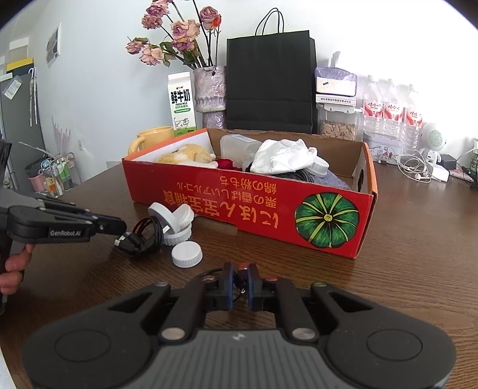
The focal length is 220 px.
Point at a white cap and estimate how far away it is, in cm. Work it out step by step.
Pixel: (186, 254)
Edge pixels: (172, 258), (201, 251)
Size in the image = sqrt((201 - 172)^2 + (258 - 251)^2) = 30 px
Physical size ≈ 2.8 cm
Distance = focal length * physical size / size in the image = 220 * 2.8 / 30 = 20.5 cm
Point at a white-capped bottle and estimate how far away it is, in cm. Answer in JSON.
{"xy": [372, 106], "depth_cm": 46.4}
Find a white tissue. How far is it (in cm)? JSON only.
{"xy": [284, 156], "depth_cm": 24.2}
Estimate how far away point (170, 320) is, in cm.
6.1
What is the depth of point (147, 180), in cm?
27.7
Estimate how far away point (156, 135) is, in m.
0.47
